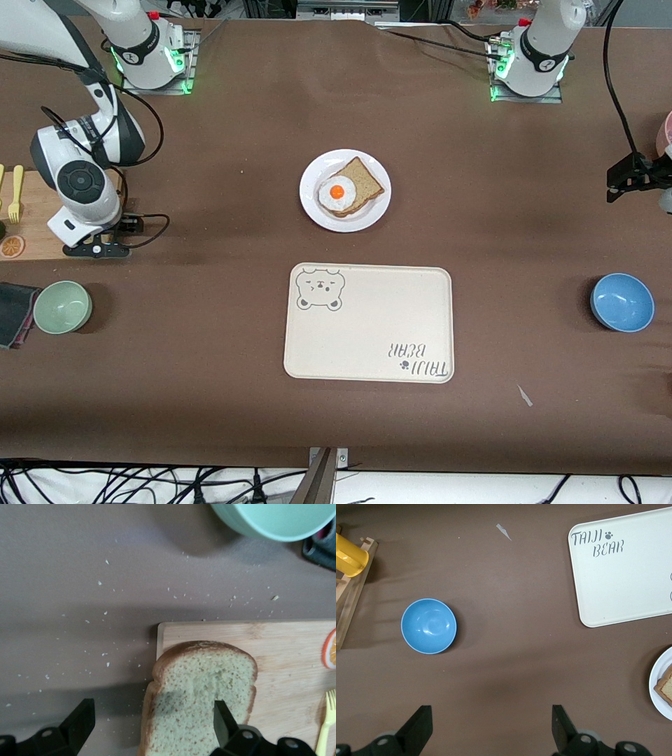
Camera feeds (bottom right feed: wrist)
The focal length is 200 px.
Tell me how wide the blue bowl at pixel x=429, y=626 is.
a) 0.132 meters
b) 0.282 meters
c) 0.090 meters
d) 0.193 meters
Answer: a)
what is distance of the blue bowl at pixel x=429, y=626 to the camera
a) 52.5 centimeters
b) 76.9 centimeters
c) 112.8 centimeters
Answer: a)
